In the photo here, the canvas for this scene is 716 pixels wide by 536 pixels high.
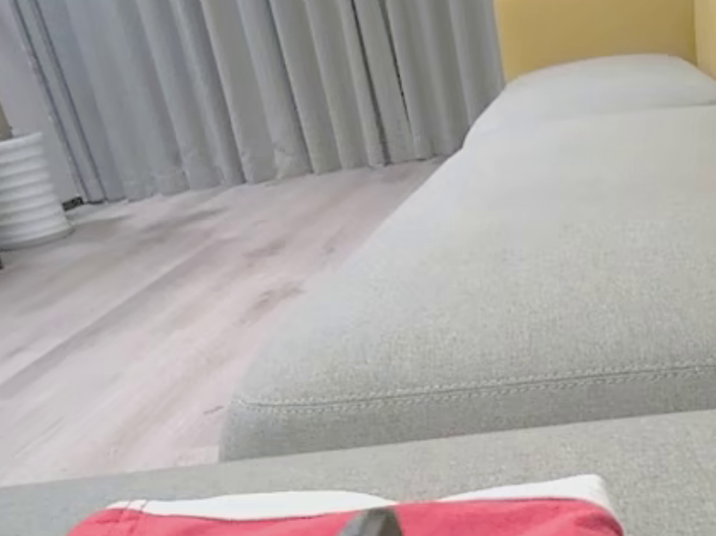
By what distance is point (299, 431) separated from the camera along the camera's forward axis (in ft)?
1.965

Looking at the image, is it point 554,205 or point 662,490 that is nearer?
point 662,490

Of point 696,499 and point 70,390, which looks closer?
point 696,499

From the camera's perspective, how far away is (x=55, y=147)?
13.402ft

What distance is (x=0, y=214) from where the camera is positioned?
334.2 cm

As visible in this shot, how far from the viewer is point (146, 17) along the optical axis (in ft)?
12.981

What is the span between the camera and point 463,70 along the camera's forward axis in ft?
12.082

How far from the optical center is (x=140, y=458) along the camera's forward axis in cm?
141.4

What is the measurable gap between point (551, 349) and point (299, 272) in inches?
71.74

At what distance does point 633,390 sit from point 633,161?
55.4cm

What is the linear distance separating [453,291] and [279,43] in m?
3.319

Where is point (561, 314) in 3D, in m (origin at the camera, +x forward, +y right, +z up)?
(0.596, 0.142, -0.030)

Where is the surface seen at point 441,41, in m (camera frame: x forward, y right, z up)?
(3.672, 0.353, 0.892)

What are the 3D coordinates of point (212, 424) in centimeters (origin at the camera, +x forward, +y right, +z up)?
(147.7, -24.1, -26.2)

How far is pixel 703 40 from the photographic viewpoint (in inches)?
90.25

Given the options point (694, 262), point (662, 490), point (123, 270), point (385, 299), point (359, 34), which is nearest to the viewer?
point (662, 490)

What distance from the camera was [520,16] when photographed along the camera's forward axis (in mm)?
2791

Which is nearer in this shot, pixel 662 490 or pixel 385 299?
pixel 662 490

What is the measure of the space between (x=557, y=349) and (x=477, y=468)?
21.9cm

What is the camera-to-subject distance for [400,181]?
3.361m

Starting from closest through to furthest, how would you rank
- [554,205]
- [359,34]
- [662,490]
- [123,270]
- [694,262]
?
[662,490] → [694,262] → [554,205] → [123,270] → [359,34]

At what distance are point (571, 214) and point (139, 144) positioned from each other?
11.489ft

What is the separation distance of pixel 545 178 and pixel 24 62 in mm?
3419
